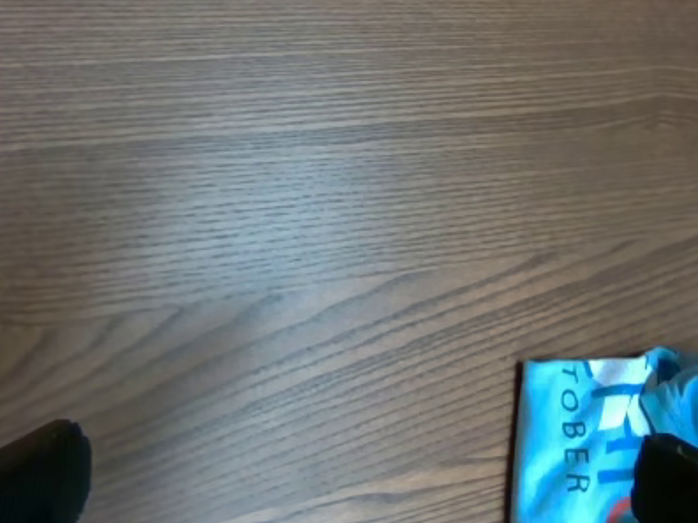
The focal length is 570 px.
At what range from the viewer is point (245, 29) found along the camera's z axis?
32.3 centimetres

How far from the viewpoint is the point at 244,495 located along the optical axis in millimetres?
319

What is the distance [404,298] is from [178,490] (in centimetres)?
16.4

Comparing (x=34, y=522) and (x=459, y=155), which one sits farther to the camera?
(x=459, y=155)

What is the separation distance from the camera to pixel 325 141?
0.336 meters

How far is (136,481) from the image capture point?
30.2 cm

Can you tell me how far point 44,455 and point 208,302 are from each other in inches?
9.12

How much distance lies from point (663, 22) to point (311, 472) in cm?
40.5

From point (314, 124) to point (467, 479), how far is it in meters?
0.239

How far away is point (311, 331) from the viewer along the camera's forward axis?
1.087ft

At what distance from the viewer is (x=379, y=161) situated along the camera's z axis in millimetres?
346

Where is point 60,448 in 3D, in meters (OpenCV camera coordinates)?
(-0.044, 0.029, 0.089)

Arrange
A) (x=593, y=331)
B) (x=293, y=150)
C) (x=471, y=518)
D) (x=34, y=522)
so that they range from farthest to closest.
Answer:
(x=593, y=331) → (x=471, y=518) → (x=293, y=150) → (x=34, y=522)

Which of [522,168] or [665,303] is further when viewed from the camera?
[665,303]

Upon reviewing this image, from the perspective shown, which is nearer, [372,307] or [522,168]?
[372,307]

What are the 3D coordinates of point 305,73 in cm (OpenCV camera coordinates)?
(-2.5, -11.0, 33.3)

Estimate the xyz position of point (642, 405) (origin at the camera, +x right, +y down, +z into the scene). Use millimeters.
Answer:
(195, 96, 375)

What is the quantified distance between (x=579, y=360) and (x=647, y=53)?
23.2 cm

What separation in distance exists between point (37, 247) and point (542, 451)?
31.0 centimetres

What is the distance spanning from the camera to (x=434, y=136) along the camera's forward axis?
357 millimetres

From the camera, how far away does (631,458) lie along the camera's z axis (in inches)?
14.11

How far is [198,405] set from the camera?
1.024 feet

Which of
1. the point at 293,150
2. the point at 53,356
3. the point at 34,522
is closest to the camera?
the point at 34,522
